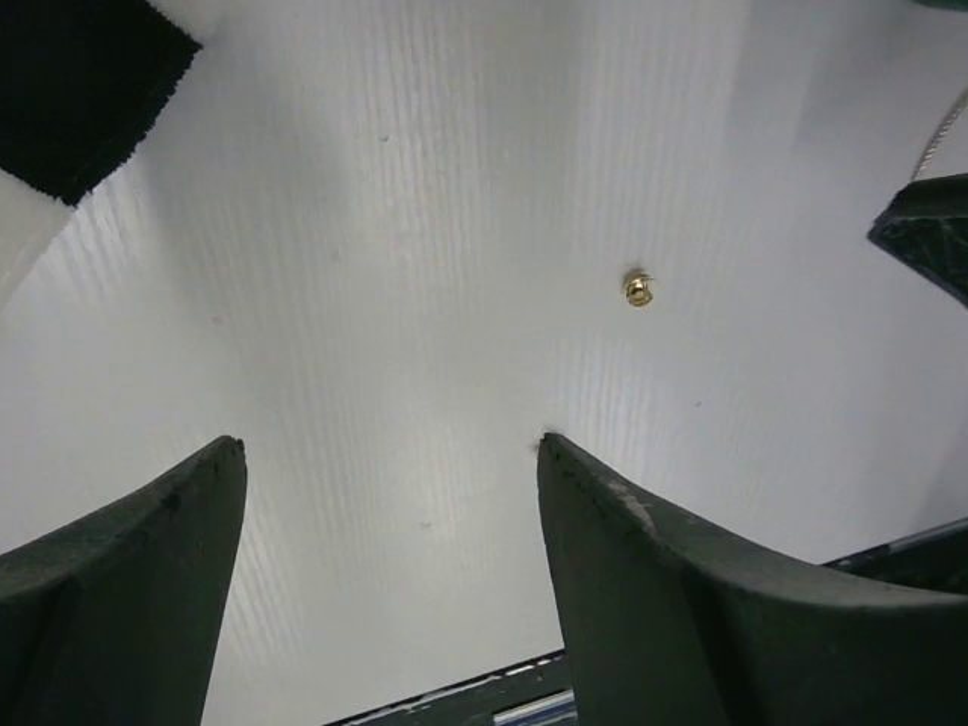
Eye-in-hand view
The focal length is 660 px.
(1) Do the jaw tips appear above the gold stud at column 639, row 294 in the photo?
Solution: no
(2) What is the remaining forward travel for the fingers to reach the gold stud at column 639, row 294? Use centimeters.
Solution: about 9.9cm
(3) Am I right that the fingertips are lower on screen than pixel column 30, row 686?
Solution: no
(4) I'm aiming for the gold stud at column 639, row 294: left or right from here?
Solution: right
